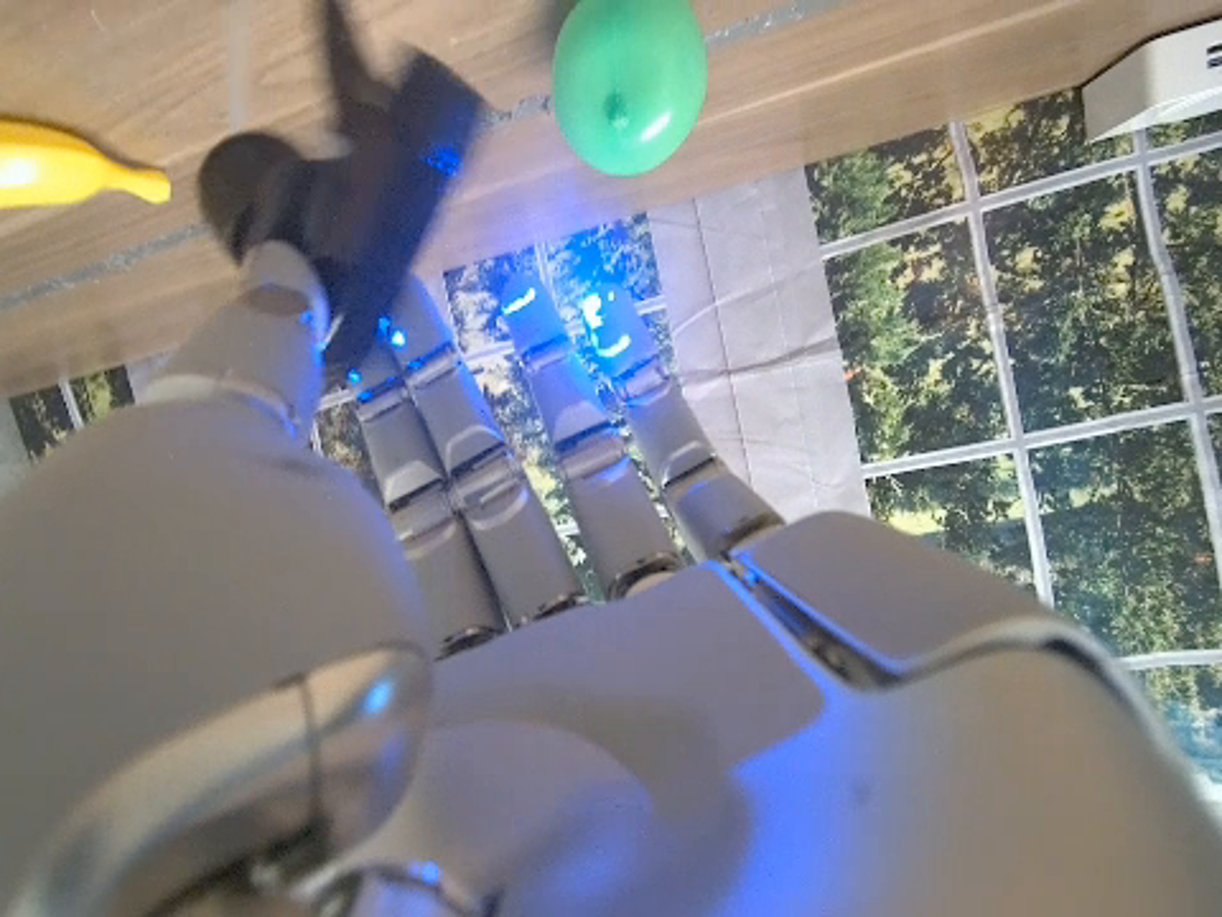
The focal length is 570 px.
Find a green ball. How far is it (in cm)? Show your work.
Pixel: (632, 54)
Opposite edges: (553, 87), (703, 87)
Apparent span = 703 - 553 = 150 px
Real span ≈ 6.5 cm
Distance = focal length * real span / apparent span = 570 * 6.5 / 150 = 24.7 cm
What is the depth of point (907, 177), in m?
0.515
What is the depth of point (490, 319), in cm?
62.7
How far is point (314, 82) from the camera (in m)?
0.277
